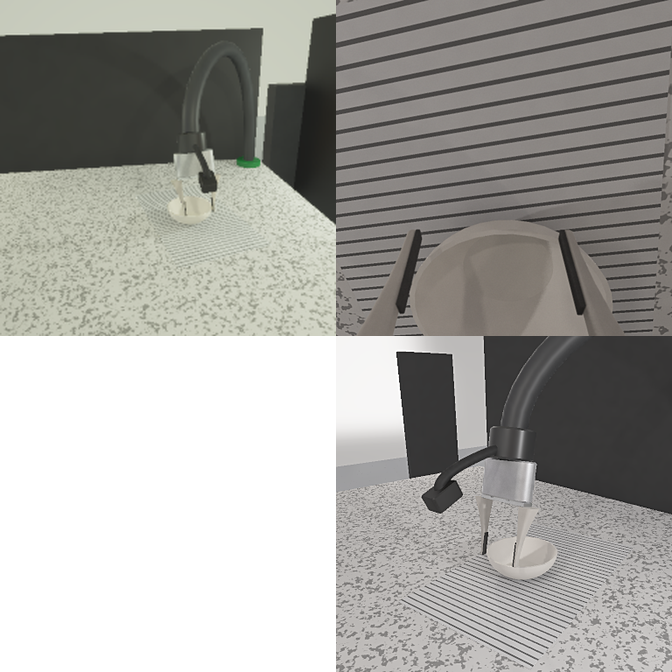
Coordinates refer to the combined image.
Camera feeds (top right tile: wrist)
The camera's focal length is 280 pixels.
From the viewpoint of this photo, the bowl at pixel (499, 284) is 7.9 inches away.
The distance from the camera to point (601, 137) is 6.3 inches.
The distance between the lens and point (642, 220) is 7.2 inches.
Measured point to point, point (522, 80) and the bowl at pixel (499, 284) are 5.6 inches apart.
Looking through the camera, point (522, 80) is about 5.8 inches away.
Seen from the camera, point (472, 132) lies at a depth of 6.3 inches.
